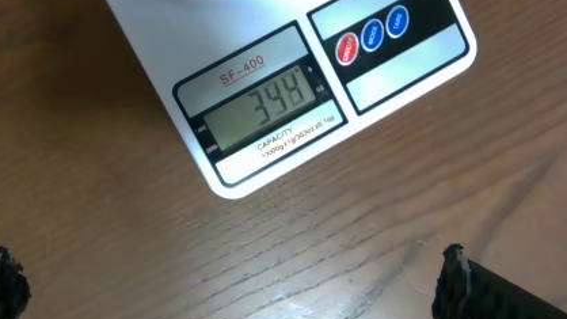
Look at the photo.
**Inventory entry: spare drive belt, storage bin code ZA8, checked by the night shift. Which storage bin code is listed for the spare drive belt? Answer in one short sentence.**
The storage bin code is ZA8.

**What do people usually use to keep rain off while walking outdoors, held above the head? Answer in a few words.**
An umbrella

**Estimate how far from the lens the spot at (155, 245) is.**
I'd say 8.4 inches.

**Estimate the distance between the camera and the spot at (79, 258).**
About 8.2 inches from the camera.

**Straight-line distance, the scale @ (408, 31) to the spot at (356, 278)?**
approx 5.0 inches

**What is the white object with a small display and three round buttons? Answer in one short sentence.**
It is a digital kitchen scale.

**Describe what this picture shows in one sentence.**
A white digital scale with a lit display sits on a brown wood-grain surface, with dark gripper fingertips at the lower corners of the view.

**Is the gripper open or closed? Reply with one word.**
Open

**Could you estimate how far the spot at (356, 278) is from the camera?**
Depth: 9.1 inches.

